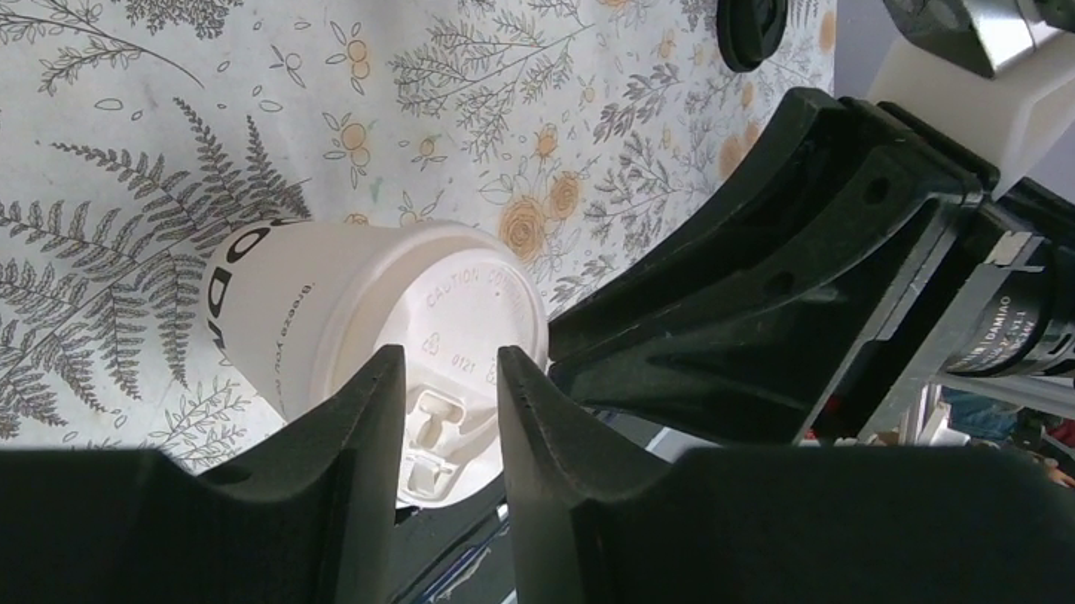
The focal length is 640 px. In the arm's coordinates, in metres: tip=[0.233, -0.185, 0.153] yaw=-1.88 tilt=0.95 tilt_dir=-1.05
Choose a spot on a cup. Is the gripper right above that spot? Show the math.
Cup: at (326, 290)
Where the gripper would land: (275, 281)
Offset right in the image: about -0.008 m (as if seen from straight overhead; perspective puts the point's pixel right of the landing spot)
Offset up in the image: about 0.007 m
Image right, in the arm's axes = (cos(yaw), sin(yaw)) = (cos(-1.88), sin(-1.88)) = (-0.304, -0.953)
Image up, in the arm's axes = (-sin(yaw), cos(yaw)) = (0.953, -0.304)
Move = offset right * image right + offset up * image up = -0.008 * (-0.304, -0.953) + 0.007 * (0.953, -0.304) = (0.009, 0.005) m
Target = tip + move = (0.233, -0.185) + (0.009, 0.005) = (0.242, -0.180) m
Length of the move = sqrt(0.009^2 + 0.005^2) = 0.010 m
Lined up (within 0.02 m)? 0.010 < 0.02, so yes
